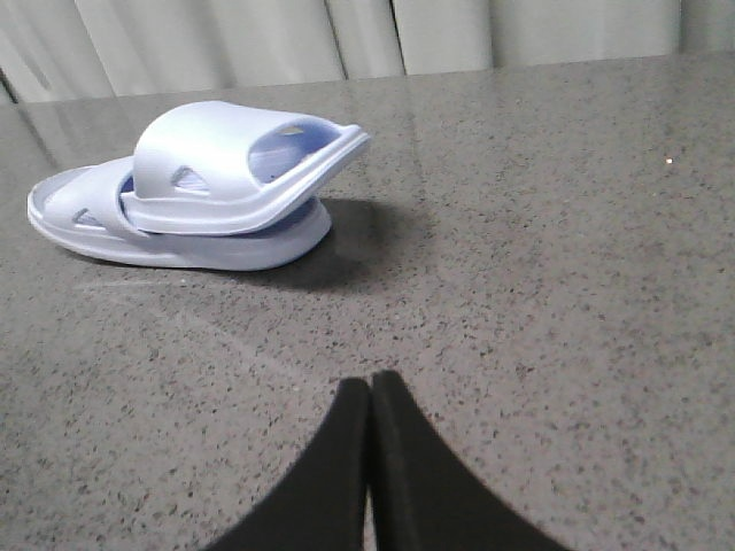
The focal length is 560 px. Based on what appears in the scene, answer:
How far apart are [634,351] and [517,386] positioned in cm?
5.3

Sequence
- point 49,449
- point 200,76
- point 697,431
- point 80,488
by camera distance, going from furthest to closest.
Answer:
point 200,76, point 49,449, point 80,488, point 697,431

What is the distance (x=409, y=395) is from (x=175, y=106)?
2.289 ft

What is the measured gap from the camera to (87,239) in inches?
16.18

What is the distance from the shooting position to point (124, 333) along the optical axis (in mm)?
334

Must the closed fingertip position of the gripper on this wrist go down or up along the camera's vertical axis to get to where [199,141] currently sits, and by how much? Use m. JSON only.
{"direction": "up", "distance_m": 0.097}

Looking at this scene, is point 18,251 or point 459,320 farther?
point 18,251

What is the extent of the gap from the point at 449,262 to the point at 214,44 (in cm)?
53.1

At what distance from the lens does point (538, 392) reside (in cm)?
23.7

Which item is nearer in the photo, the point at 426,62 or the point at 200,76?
the point at 426,62

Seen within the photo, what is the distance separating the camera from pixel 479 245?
1.092 feet

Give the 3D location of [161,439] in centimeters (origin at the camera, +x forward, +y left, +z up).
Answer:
(26.0, 9.7, -8.1)

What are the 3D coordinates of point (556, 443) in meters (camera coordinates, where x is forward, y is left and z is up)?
(0.216, -0.071, -0.069)

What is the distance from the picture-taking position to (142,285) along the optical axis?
1.230ft

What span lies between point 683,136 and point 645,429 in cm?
25.4

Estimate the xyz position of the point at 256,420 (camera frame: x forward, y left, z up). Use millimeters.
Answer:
(257, 53, -72)

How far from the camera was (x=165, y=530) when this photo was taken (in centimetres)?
22.1

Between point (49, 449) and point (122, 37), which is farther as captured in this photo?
point (122, 37)

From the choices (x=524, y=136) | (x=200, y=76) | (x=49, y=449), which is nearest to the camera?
(x=49, y=449)

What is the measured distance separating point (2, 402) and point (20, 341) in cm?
5.5

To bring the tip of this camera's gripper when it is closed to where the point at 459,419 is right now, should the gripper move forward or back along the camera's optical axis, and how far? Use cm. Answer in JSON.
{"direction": "forward", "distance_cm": 11.7}

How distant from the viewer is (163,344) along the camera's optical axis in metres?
0.32

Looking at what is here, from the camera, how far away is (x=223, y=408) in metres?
0.27

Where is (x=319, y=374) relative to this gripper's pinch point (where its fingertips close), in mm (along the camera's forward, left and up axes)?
(155, 26, -22)

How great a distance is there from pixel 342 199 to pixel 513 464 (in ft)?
0.82

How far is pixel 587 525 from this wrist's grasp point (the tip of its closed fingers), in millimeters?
115

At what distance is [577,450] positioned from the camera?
0.21m
